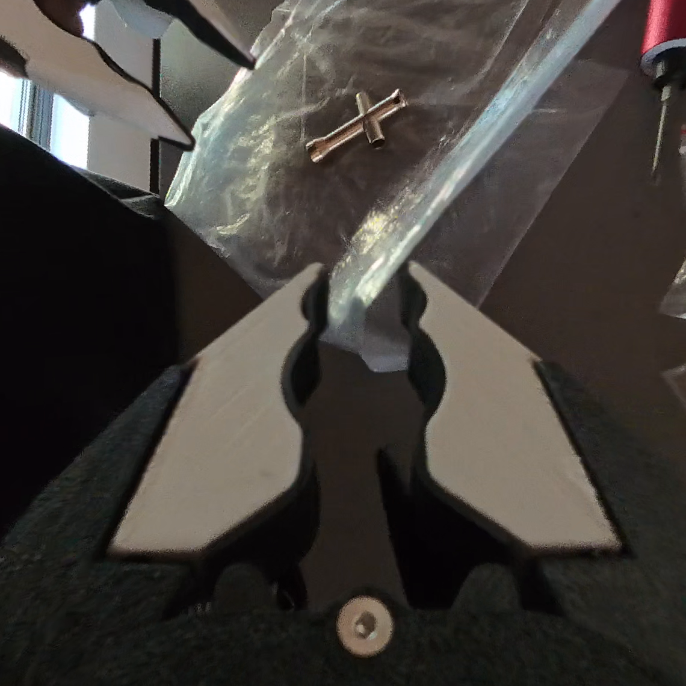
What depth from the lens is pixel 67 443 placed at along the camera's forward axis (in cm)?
20.8

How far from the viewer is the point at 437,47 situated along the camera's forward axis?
0.188 metres

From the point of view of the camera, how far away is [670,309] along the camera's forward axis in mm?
136

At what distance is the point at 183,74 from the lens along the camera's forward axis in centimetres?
26.9

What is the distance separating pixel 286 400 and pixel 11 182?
0.221 m

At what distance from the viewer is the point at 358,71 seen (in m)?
0.206

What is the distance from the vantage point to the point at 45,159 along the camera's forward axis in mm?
249

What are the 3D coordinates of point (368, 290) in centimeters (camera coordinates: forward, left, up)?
(16.3, -0.9, 1.8)

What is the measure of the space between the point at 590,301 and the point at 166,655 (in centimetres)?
14.3

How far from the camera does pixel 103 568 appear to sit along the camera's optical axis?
6.5 centimetres

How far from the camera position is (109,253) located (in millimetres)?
248

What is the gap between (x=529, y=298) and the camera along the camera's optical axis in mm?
158

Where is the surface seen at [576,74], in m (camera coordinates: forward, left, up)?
(0.159, -0.082, 0.094)

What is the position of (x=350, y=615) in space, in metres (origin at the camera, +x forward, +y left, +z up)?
(0.056, -0.001, -0.030)

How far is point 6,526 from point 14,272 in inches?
4.13
